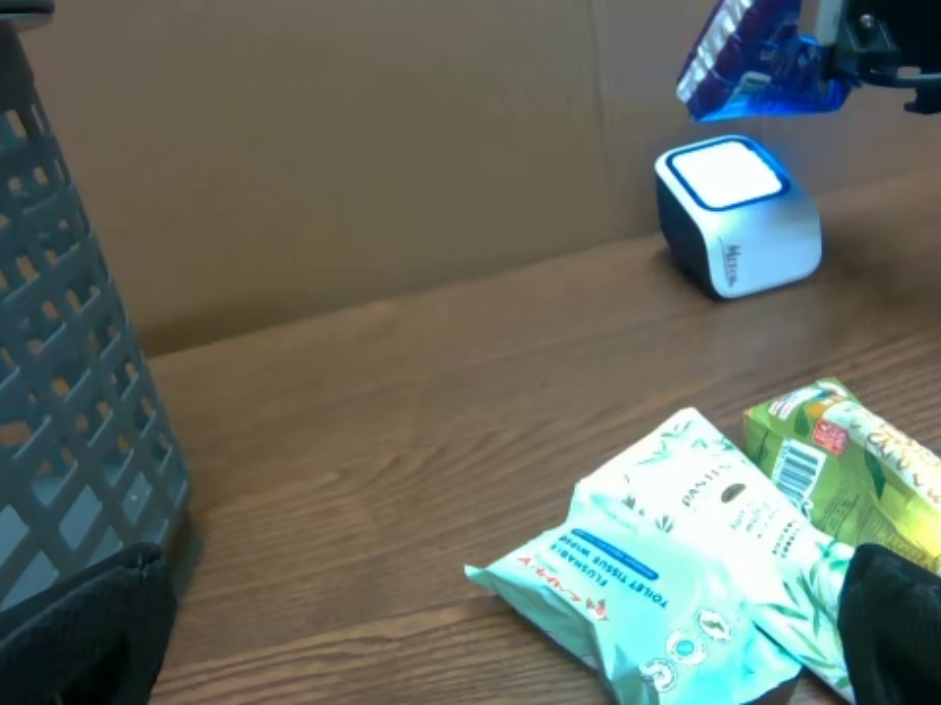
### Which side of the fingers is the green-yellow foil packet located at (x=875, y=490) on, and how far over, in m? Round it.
Something like 0.15 m to the right.

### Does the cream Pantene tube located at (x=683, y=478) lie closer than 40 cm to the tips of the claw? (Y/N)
Y

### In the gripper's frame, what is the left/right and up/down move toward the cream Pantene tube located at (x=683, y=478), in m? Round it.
Go 0.09 m to the right and 0.11 m down.

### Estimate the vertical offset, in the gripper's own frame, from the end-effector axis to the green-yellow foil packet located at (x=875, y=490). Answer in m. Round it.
Go 0.09 m down.

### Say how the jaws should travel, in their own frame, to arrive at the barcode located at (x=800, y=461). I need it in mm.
The fingertips will meet the barcode located at (x=800, y=461) after a gripper-frame move of 138 mm to the right, 97 mm down and 165 mm forward.

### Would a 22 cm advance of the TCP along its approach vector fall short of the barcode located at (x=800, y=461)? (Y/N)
N

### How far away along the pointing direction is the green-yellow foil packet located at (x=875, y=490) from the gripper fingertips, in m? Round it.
That'd be 0.13 m.

